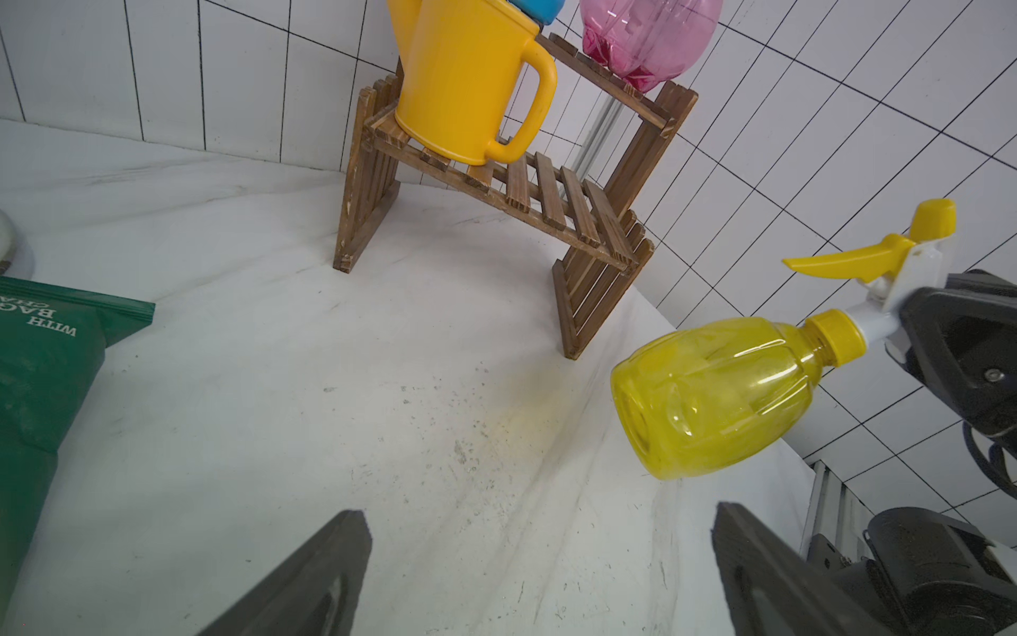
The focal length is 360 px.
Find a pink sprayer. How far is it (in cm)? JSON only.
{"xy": [648, 38], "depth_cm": 32.4}
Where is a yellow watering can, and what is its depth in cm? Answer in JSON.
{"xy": [467, 45], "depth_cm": 27.2}
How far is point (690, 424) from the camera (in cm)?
21.6
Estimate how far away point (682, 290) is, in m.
0.720
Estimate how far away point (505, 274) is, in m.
0.521
